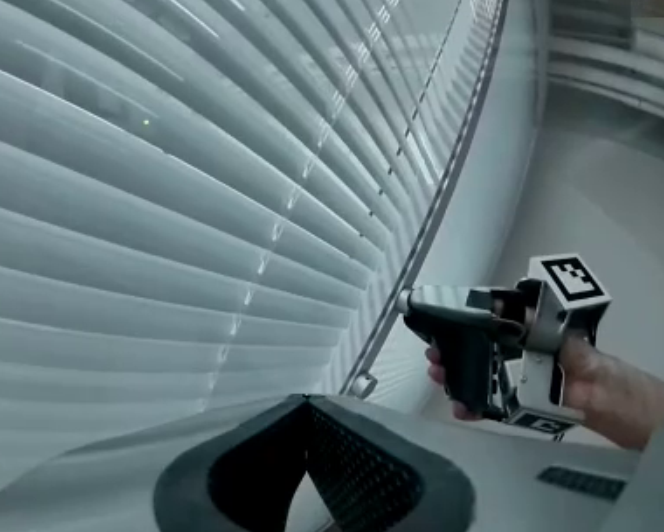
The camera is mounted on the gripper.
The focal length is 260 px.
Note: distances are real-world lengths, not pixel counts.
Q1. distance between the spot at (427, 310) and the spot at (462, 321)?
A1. about 3.3cm

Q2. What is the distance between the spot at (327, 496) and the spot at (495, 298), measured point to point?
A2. about 21.2cm

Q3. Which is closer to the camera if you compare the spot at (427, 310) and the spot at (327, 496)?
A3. the spot at (327, 496)

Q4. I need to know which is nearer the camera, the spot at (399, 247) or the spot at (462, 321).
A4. the spot at (462, 321)

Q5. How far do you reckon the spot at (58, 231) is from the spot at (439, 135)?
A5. about 32.8cm

